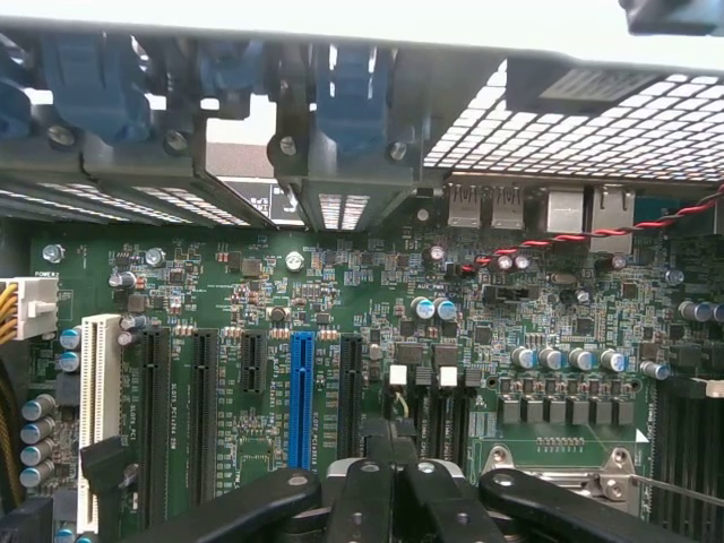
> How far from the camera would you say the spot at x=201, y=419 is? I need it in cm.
~18.8 centimetres.
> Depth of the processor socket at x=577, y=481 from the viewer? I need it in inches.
~7.7 inches.
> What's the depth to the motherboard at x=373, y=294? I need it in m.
~0.194 metres.
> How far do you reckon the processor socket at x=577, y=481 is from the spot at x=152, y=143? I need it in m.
~0.212 metres.
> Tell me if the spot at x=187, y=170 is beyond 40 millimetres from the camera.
Yep.
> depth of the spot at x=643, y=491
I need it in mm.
~202 millimetres.
